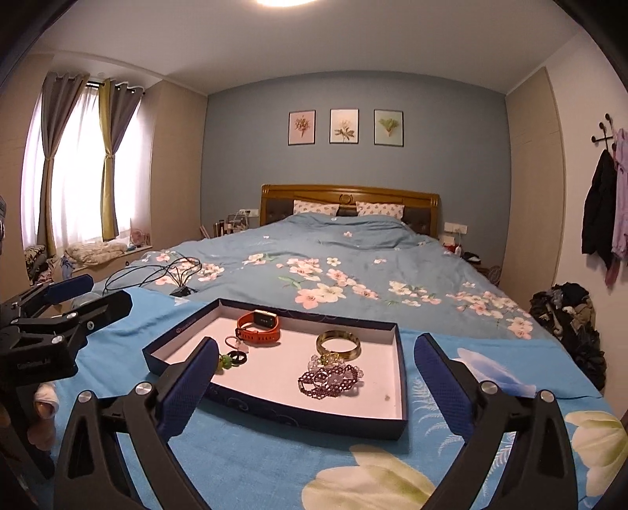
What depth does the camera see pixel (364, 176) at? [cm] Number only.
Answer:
220.1
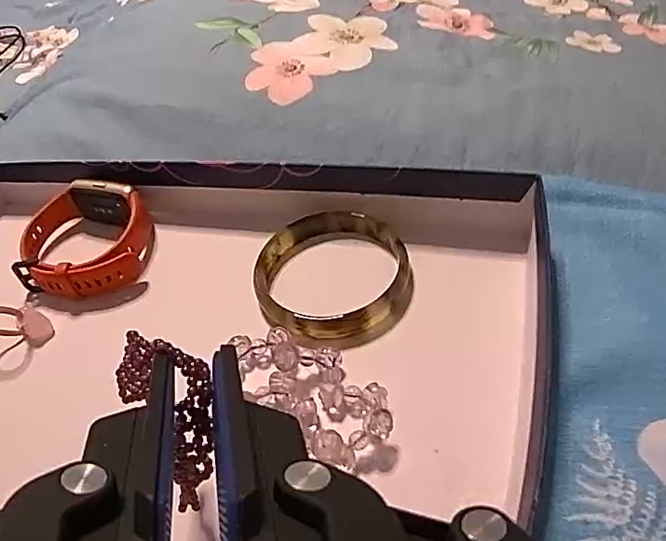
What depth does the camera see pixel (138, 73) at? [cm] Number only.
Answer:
49.6
